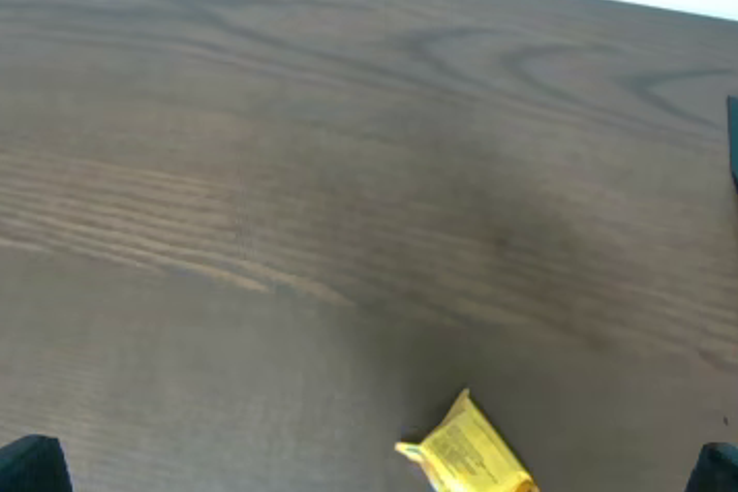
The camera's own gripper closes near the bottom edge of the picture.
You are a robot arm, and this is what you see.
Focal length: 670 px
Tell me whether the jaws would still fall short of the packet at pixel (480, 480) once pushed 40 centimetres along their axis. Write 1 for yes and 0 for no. 0
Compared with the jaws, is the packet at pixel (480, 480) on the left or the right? right
